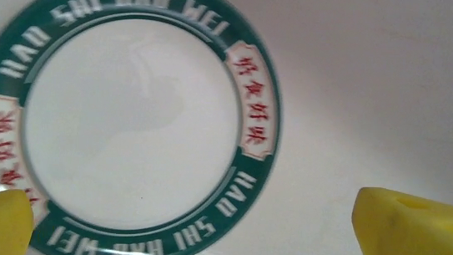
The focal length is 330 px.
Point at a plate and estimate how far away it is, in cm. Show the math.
Pixel: (125, 106)
Endpoints: (30, 5), (225, 234)
Apparent span = √((225 - 30)² + (234 - 5)²) = 301 px
True span ≈ 18.4 cm
Distance = focal length · true span / apparent span = 330 · 18.4 / 301 = 20.2 cm
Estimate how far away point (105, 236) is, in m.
0.201
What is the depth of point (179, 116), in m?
0.205
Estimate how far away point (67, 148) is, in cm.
19.0
